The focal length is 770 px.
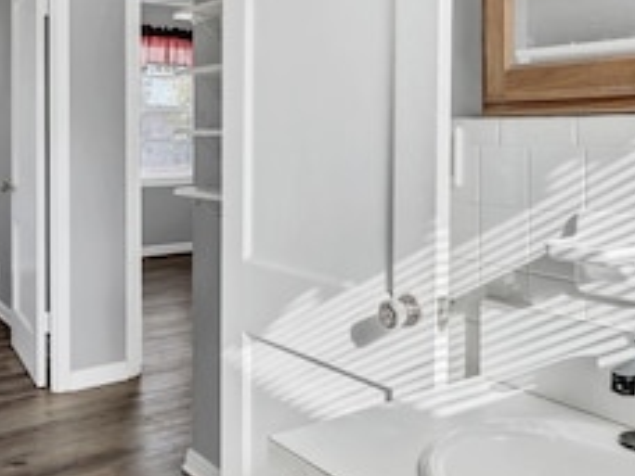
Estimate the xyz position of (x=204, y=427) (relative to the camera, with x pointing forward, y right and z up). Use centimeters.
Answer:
(275, -39, -64)

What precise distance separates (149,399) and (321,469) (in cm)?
259

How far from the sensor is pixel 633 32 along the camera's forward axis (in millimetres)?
1184

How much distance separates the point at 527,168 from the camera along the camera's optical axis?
1.37 meters

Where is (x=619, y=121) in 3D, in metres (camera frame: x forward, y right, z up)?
(1.23, 0.48, 0.19)

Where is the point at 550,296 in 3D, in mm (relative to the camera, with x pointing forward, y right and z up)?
(1352, 398, -92)

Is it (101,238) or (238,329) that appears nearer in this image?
(238,329)

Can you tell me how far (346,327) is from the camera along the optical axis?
5.25ft

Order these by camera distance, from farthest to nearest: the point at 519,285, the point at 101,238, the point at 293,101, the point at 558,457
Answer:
1. the point at 101,238
2. the point at 293,101
3. the point at 519,285
4. the point at 558,457

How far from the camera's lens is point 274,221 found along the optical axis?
1792 millimetres

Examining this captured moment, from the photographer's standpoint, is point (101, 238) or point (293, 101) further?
point (101, 238)

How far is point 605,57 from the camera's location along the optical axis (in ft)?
4.00

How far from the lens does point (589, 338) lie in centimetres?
130

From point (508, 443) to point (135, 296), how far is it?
2861 mm

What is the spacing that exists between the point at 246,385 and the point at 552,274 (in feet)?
2.85

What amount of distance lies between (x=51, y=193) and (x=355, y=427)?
2.70m

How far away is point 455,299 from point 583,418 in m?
0.32

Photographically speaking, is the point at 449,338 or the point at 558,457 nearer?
the point at 558,457

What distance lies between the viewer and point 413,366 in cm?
148

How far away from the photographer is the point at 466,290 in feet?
4.91

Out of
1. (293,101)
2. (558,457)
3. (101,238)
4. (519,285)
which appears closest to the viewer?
(558,457)

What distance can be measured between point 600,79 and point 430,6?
12.4 inches

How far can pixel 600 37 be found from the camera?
1.23m
